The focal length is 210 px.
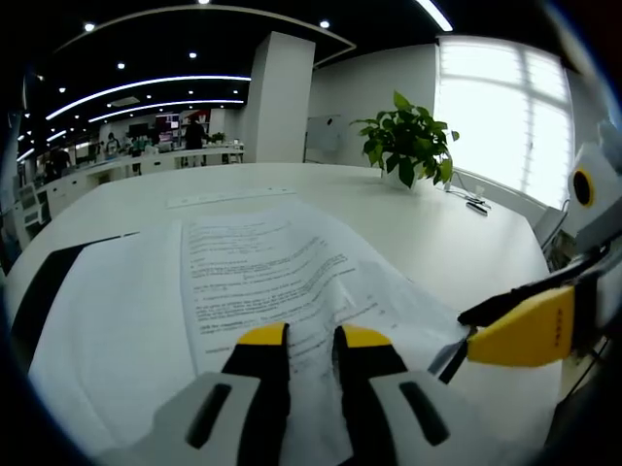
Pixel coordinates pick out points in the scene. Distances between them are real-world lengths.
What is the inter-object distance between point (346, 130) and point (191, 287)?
3150 mm

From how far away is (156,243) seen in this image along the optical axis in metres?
0.19

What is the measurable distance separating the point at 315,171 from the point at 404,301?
2.507 feet

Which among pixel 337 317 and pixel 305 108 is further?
pixel 305 108

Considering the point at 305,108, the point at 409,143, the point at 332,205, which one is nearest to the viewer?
the point at 332,205

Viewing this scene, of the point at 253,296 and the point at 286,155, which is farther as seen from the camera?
the point at 286,155

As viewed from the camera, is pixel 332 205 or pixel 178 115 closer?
pixel 332 205

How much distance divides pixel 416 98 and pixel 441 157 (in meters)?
2.04

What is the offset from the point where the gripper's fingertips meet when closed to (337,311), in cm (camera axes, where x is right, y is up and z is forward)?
(1.4, 0.4, 1.9)

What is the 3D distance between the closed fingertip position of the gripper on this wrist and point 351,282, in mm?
59

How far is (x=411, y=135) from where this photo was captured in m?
0.58

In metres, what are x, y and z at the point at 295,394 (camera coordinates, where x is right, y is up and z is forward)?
(-0.009, -0.080, 0.077)

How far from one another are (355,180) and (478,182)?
5.759ft

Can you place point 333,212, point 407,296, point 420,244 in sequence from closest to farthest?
1. point 407,296
2. point 420,244
3. point 333,212

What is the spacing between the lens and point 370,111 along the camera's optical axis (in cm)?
247.5

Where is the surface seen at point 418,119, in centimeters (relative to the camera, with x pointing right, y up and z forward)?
(38.4, 41.2, 59.2)

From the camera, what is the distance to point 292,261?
18.8 centimetres

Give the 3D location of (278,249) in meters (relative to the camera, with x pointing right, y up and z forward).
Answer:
(-0.035, -0.018, 0.205)

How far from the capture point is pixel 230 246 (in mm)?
201

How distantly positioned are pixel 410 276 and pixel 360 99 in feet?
10.56

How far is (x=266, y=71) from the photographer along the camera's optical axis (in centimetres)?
201.3

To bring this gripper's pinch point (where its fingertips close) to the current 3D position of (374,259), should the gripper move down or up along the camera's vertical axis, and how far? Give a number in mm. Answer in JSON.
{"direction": "up", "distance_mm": 31}

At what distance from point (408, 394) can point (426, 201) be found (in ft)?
2.10

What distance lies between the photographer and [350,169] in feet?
3.48

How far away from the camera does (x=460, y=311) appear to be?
0.15 metres

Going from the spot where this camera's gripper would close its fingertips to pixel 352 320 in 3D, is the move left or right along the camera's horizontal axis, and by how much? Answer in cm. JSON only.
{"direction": "right", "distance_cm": 2.3}

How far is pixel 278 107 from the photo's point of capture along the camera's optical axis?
2346 mm
